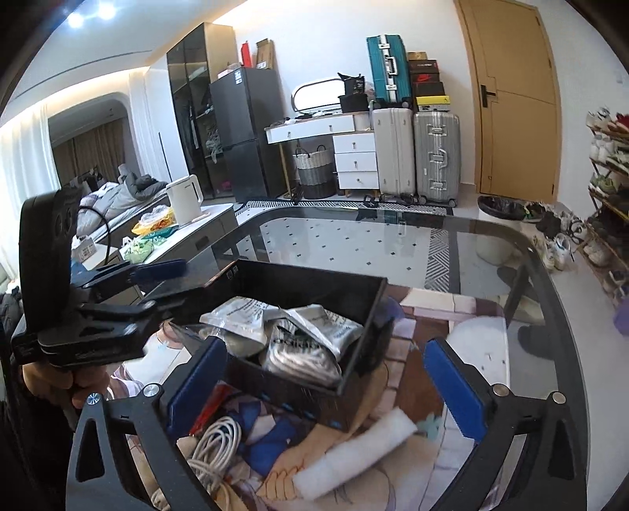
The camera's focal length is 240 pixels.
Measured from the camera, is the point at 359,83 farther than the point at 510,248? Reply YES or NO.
YES.

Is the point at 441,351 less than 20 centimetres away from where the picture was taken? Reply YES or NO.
YES.

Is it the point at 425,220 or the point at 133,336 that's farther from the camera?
The point at 425,220.

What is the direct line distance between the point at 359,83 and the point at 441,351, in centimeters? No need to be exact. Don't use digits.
Two hundred one centimetres.

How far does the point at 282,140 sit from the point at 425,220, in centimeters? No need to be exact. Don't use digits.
One hundred eighty-seven centimetres.

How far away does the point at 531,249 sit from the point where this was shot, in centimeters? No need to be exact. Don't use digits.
Thirty-four centimetres.

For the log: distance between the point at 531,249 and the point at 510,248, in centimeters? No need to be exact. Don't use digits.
Five centimetres.

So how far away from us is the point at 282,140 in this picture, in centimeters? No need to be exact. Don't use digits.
One hundred ninety-one centimetres.

